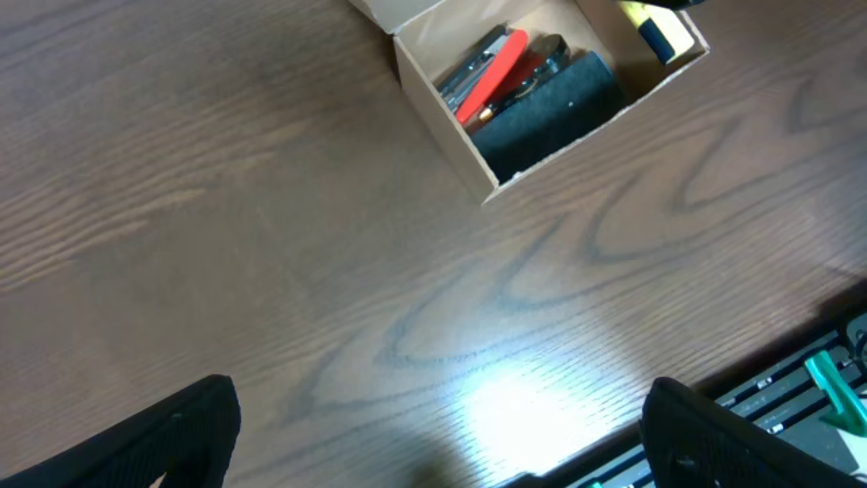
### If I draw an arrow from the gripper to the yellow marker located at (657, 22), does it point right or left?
Right.

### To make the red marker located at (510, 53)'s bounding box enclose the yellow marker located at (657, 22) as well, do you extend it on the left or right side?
Right.

